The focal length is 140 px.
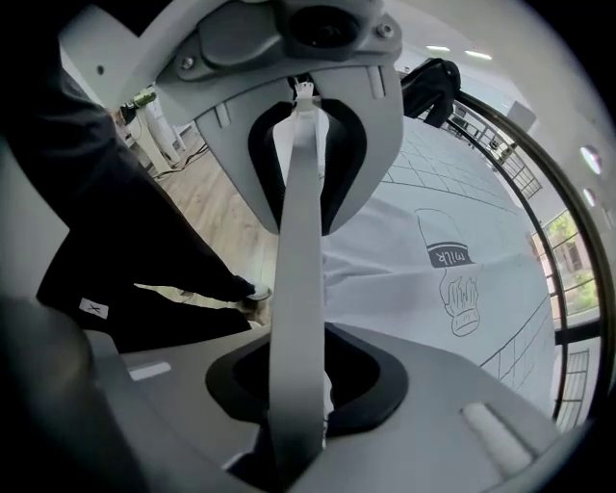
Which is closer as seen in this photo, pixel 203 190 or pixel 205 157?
pixel 203 190

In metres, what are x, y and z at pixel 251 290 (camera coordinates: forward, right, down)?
(0.777, -0.326, 0.227)

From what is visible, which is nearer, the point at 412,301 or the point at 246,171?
the point at 246,171

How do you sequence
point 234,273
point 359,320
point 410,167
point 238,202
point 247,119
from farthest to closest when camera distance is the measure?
point 238,202 > point 234,273 > point 410,167 > point 359,320 > point 247,119

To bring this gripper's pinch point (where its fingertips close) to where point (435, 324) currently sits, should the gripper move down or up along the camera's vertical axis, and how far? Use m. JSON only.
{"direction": "down", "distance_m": 0.022}

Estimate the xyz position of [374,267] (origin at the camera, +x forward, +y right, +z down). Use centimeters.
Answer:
(13.0, 6.2, 1.6)

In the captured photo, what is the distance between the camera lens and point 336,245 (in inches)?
5.79

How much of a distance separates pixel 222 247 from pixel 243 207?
372 millimetres

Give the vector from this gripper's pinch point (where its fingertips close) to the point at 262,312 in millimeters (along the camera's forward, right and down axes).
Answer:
(718, -279, 326)

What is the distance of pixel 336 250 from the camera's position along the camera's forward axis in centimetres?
14.3

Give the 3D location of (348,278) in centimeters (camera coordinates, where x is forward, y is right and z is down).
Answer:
(12.7, 3.6, 2.6)

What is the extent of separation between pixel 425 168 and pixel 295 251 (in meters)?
0.337

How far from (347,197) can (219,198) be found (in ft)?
4.649

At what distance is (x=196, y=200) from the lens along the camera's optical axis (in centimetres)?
115.4

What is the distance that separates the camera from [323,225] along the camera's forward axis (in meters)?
0.104

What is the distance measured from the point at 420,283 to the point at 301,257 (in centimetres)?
14.0

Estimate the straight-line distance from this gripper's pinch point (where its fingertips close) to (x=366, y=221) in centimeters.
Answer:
12.6

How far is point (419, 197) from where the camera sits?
18.4 centimetres

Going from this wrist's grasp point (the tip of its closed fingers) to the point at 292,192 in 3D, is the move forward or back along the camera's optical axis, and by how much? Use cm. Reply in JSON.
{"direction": "back", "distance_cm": 2.7}

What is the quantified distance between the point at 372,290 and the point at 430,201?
183 mm

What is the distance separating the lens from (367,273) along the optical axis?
0.419ft

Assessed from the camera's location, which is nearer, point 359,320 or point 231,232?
point 359,320

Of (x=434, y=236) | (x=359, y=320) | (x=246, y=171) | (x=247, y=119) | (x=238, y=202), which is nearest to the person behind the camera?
(x=247, y=119)

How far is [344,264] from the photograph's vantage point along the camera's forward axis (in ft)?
0.435

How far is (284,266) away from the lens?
6.0 cm

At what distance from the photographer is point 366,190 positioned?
82 millimetres

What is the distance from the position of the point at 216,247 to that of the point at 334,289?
1.096 metres
